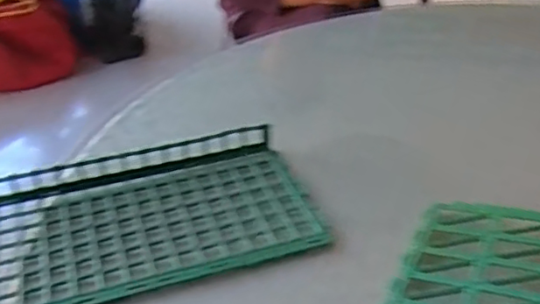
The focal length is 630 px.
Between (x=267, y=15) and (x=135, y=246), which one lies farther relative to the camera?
(x=267, y=15)

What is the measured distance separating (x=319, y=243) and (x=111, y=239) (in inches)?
8.29

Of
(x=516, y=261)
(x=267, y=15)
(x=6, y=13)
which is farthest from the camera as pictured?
(x=6, y=13)

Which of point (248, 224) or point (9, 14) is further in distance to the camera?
point (9, 14)

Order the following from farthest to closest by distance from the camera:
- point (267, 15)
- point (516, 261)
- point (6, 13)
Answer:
point (6, 13), point (267, 15), point (516, 261)

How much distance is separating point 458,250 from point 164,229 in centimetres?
28.6

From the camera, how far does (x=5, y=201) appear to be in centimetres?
68.4

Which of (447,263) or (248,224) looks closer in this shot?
(447,263)

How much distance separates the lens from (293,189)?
27.40 inches

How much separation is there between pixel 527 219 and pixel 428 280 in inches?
5.01

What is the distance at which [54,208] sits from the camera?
2.240 feet

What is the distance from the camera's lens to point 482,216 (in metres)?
0.639

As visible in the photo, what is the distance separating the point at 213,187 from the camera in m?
0.703

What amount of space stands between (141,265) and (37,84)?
221.0 centimetres

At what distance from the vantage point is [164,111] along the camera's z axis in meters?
0.882

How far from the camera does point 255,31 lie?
1.491 m

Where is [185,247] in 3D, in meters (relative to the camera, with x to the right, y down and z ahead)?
(-0.084, 0.095, 0.626)

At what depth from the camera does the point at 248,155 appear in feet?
2.446

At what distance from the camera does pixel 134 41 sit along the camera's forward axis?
2593 mm

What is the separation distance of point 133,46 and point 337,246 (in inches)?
84.51

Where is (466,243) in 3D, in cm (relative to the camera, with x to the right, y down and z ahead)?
(18.3, 8.5, 60.4)

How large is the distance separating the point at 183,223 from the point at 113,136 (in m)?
0.213

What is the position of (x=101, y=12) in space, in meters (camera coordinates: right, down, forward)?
(-0.664, -0.547, 2.430)
